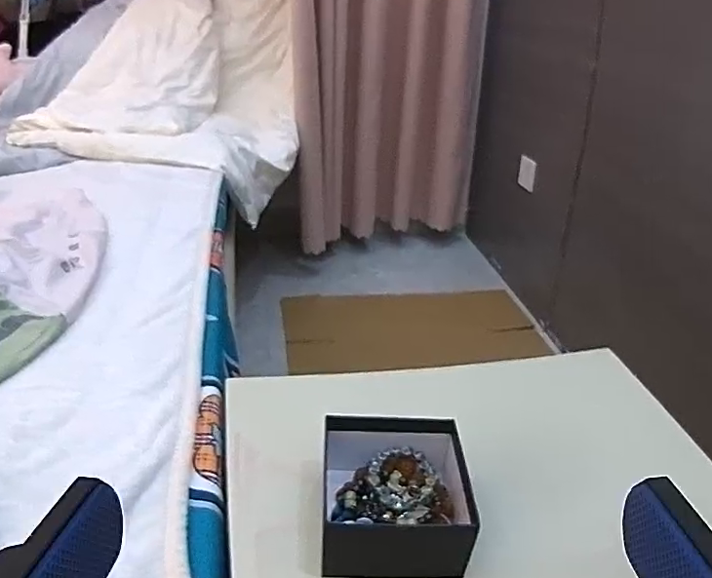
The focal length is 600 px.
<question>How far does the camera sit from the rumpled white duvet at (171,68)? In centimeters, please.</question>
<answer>163.3</answer>
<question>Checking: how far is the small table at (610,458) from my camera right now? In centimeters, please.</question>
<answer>50.6</answer>
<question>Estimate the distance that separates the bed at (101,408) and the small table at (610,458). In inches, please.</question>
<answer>19.0</answer>
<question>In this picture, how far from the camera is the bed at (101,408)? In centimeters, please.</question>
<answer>53.3</answer>
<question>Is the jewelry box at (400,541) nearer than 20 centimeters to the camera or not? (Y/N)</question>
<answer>N</answer>
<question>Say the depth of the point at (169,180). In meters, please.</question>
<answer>1.195</answer>
